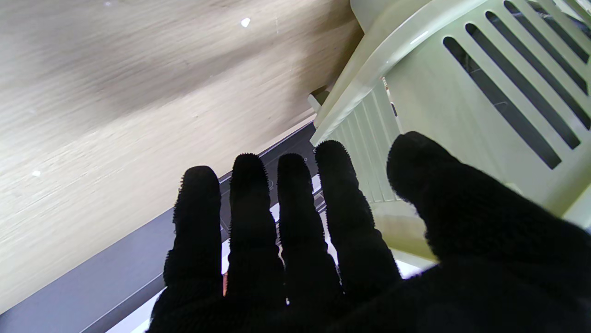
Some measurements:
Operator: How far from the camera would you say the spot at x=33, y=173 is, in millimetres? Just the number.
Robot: 151
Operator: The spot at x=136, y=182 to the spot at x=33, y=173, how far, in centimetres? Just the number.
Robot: 11.8
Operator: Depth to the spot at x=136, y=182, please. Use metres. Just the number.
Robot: 0.268
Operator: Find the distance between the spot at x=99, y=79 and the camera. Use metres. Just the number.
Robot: 0.122
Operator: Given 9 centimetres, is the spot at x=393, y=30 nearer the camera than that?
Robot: Nope.
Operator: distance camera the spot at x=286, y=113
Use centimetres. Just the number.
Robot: 38.9
